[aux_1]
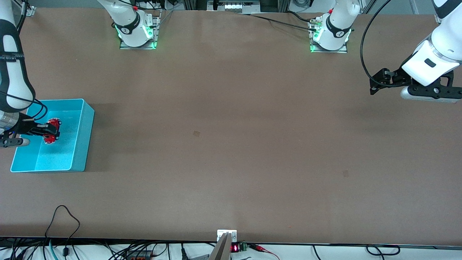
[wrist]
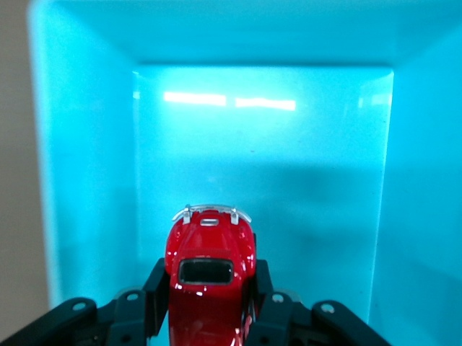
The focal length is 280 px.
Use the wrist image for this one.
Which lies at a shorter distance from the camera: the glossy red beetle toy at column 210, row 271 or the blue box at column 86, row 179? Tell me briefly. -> Closer: the glossy red beetle toy
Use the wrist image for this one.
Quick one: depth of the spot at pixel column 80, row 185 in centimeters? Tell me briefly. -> 18.3 cm from the camera.
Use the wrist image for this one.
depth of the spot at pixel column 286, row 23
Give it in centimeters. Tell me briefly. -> Roughly 16.2 cm from the viewpoint.
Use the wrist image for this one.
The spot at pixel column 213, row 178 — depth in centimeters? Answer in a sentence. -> It's 25.0 cm away.
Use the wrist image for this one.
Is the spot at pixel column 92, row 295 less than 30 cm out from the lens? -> Yes
